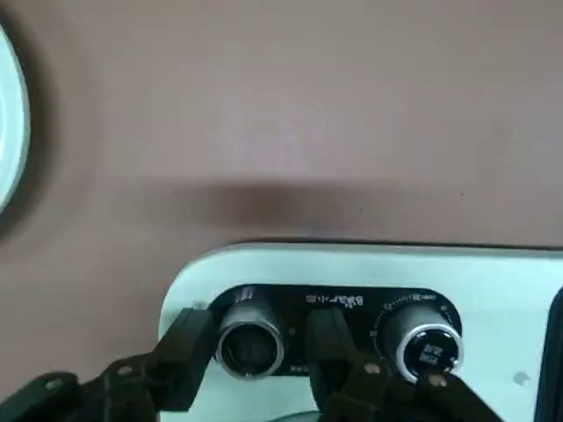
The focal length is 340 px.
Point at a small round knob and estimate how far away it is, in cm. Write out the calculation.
Position in the image: (420, 342)
Endpoints: (394, 362), (449, 323)
Apparent span = √((449 − 394)² + (362 − 323)²) = 67 px
Real span ≈ 3.1 cm
Distance from the camera = focal length × real span / apparent span = 340 × 3.1 / 67 = 15.7 cm
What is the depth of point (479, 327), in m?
0.178
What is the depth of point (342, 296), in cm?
17.5
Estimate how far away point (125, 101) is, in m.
0.212
